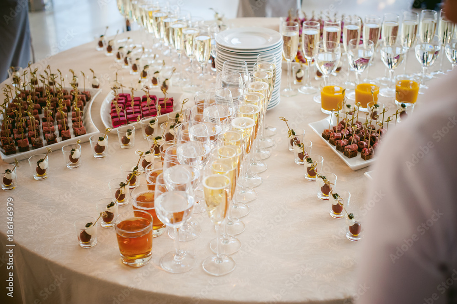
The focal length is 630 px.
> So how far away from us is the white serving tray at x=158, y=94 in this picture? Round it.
170 cm
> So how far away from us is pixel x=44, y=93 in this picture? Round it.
170 cm
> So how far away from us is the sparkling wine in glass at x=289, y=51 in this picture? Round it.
169 cm
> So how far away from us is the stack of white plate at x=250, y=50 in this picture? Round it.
157 cm
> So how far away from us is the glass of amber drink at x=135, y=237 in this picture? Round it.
115 cm
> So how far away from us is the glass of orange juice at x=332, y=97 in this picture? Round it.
158 cm
